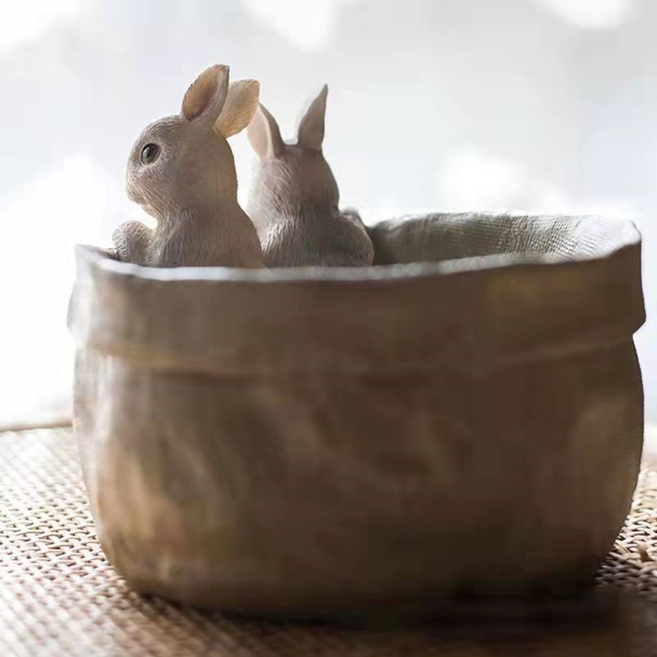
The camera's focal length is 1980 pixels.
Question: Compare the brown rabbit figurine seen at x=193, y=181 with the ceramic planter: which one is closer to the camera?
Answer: the ceramic planter

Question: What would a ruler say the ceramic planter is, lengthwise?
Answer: ~16.6 centimeters

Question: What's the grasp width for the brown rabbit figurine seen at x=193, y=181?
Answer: ~3.7 centimeters

